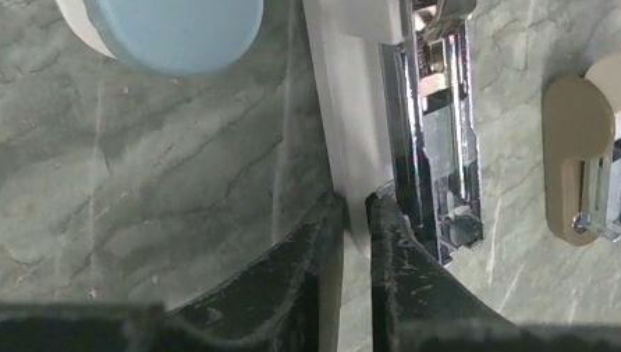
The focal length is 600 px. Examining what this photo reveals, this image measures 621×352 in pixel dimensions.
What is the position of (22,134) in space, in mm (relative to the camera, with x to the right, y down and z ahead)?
(-53, -8, 119)

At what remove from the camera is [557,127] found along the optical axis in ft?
0.58

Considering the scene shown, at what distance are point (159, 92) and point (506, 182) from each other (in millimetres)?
110

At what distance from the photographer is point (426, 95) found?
0.12m

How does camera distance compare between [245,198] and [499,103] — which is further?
[499,103]

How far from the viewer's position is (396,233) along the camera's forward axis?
0.11 meters

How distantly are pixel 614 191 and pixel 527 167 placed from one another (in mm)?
28

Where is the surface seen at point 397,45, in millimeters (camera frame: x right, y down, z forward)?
(18, -26, 119)

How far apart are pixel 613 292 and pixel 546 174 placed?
0.08 metres

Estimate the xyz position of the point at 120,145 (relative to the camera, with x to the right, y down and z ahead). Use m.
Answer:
(-0.038, -0.006, 0.127)

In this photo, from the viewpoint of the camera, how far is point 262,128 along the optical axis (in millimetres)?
140

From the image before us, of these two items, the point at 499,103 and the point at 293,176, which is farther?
the point at 499,103

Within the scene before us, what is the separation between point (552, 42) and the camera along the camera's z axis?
0.567 feet

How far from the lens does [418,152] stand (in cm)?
12.7

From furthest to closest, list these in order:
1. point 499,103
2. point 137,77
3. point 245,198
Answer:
point 499,103, point 245,198, point 137,77

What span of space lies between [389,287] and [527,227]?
0.12 metres

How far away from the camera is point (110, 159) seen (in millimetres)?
128

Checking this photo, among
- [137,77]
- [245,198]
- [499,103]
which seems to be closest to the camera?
[137,77]

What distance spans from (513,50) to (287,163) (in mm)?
75

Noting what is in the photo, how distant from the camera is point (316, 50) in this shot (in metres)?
0.13

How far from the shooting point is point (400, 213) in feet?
0.42

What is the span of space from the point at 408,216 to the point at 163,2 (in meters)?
0.07

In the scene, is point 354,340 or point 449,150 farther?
point 354,340
